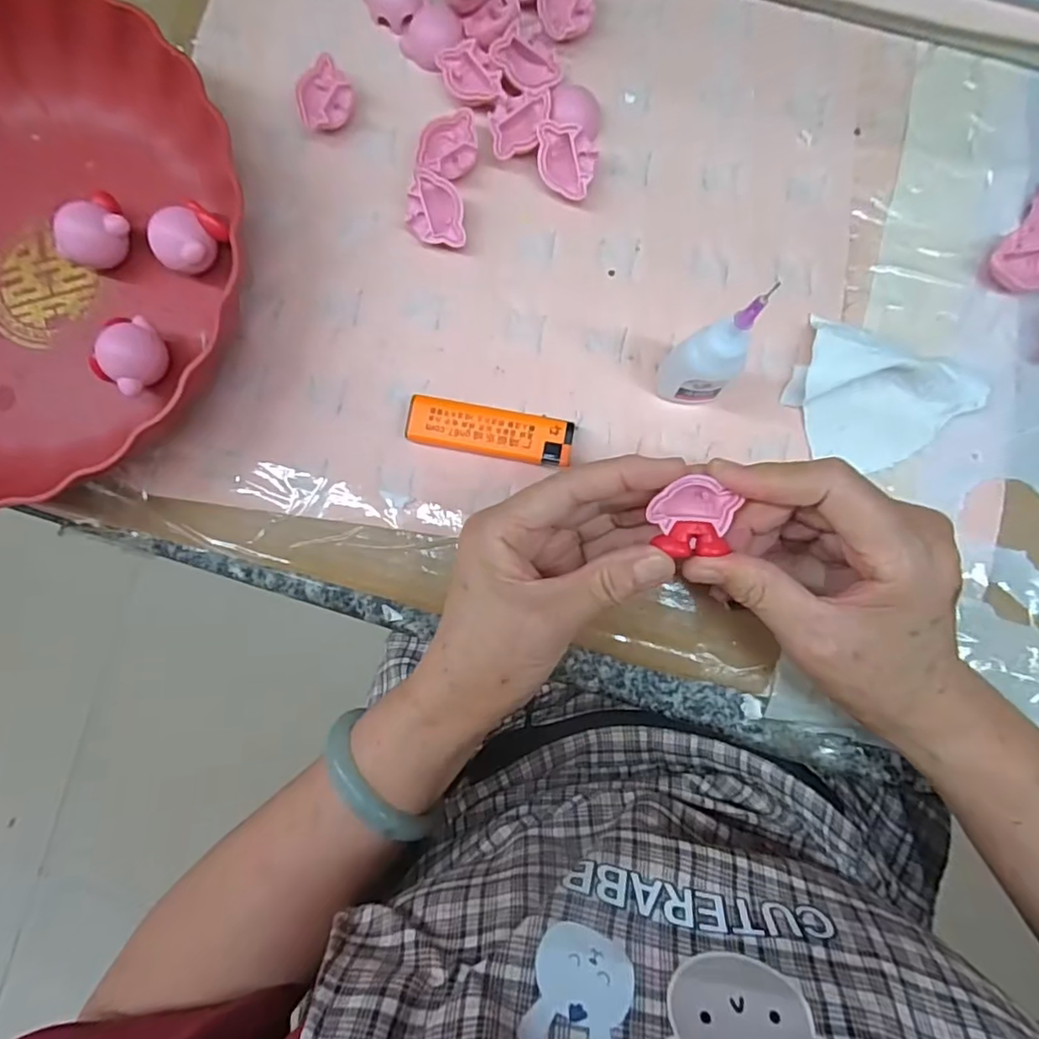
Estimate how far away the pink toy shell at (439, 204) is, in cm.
29.4
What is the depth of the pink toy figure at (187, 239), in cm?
28.8
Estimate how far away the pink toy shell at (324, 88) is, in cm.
30.2
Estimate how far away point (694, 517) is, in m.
0.23
